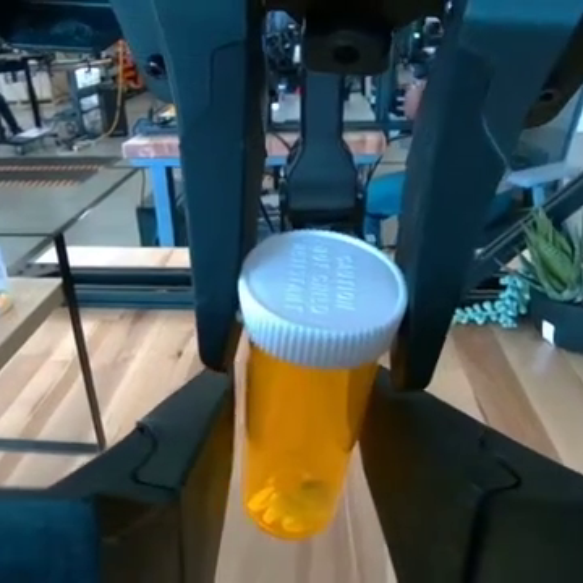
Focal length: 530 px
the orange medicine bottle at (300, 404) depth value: 8.9 centimetres
